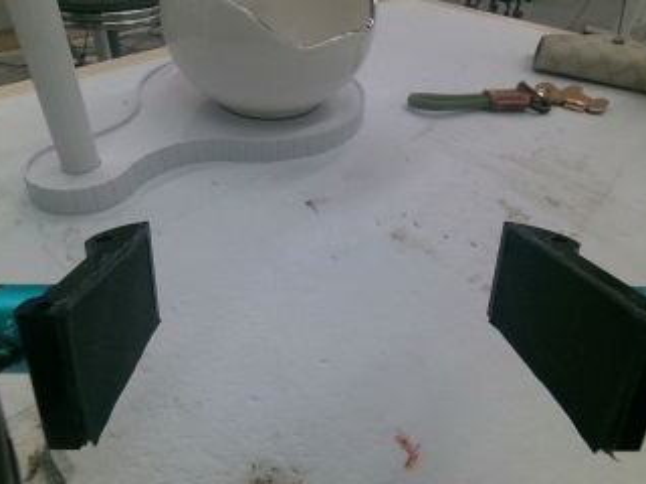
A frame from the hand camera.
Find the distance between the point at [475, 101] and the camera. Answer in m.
It's roughly 0.366 m from the lens.
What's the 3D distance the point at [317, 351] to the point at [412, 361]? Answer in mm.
Roughly 38 mm.
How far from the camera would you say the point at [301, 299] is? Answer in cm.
The depth is 19.5 cm.
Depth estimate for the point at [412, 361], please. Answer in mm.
Approximately 177 mm.
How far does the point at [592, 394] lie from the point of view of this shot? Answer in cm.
7.7 cm or so.
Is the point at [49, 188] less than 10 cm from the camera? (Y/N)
N.
